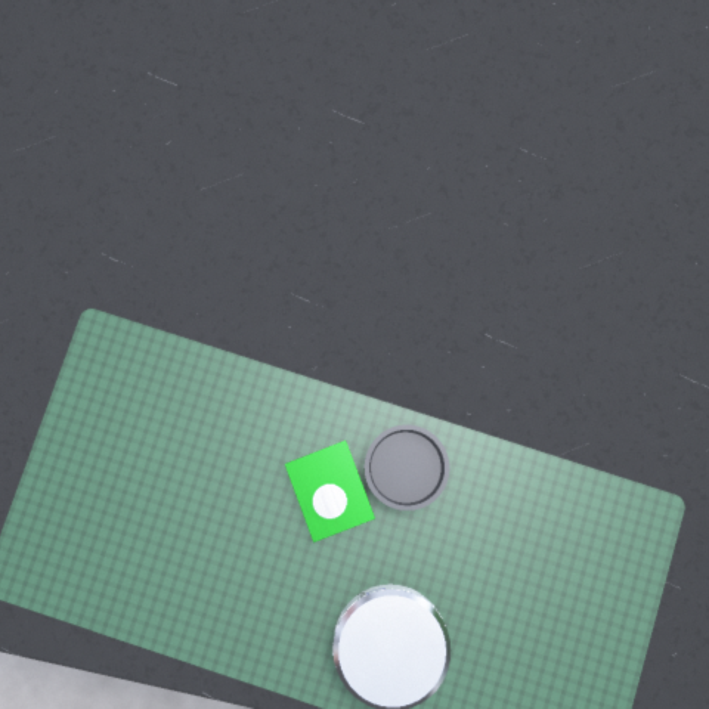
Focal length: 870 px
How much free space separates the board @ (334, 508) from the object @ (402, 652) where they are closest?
47 mm
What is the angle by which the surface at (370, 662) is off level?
0 deg
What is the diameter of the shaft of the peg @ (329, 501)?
25 mm
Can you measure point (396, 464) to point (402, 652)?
137 mm
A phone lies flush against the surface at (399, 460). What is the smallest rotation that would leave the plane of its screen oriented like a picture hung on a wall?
90 deg
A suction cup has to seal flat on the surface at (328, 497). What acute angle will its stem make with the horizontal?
90 deg
